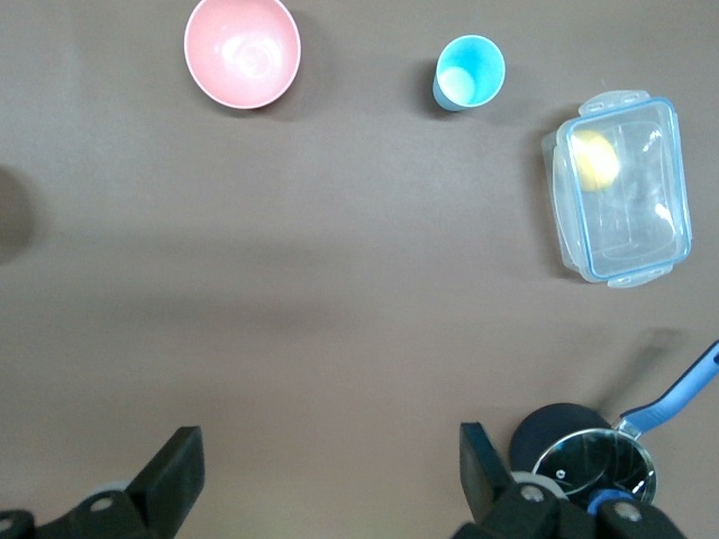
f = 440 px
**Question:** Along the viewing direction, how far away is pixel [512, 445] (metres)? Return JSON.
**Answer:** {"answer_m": 0.637}

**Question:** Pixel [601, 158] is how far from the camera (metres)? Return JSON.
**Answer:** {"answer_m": 0.525}

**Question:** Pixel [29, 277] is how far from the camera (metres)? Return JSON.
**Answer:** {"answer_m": 0.598}

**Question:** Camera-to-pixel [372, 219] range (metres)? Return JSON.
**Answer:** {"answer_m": 0.588}

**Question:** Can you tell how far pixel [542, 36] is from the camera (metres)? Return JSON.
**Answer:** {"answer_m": 0.552}

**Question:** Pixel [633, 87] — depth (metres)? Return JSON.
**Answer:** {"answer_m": 0.563}

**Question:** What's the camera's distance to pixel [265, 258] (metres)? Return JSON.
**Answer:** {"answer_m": 0.597}

